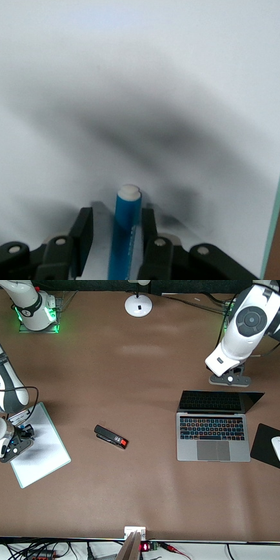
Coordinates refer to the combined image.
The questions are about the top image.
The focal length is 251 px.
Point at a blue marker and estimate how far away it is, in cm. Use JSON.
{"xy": [125, 235], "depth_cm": 16.3}
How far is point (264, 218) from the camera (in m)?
0.167
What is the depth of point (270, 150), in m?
0.159
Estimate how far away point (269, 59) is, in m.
0.150
